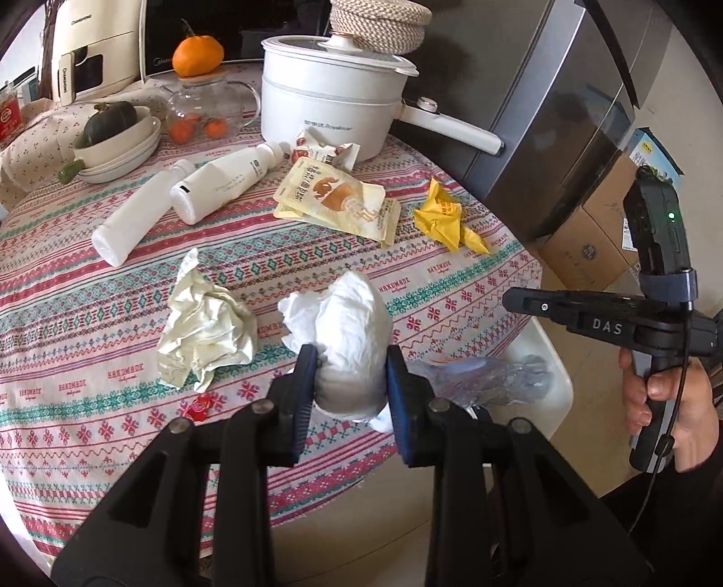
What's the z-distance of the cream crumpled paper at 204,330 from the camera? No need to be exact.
The depth is 0.18 m.
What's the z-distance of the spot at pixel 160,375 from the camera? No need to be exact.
The depth is 0.18 m.
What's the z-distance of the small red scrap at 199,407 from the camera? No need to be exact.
The depth is 0.18 m.
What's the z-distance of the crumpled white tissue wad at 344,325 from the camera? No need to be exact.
The depth is 0.12 m.
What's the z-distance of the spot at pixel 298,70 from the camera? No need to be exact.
The depth is 0.26 m.
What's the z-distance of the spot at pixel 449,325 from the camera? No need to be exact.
The depth is 0.28 m.
